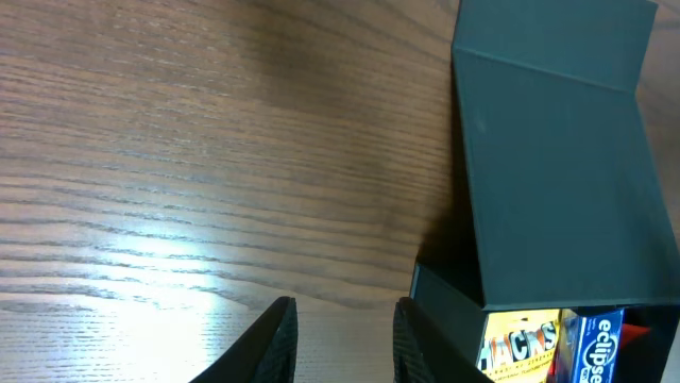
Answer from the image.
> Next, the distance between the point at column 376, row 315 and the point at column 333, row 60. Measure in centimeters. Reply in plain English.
The distance of the point at column 376, row 315 from the point at column 333, row 60 is about 19.5 centimeters.
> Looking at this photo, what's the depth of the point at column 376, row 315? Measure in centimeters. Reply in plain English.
The distance from the camera to the point at column 376, row 315 is 27.7 centimeters.
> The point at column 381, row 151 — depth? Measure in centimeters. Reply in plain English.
Seen from the camera, the point at column 381, row 151 lies at a depth of 25.1 centimeters.
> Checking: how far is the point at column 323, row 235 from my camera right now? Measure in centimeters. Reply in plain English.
Seen from the camera, the point at column 323, row 235 lies at a depth of 24.9 centimeters.
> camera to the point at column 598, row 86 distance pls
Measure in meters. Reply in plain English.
From the lens, the point at column 598, row 86 is about 0.299 meters away.
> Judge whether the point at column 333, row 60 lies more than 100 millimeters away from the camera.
yes
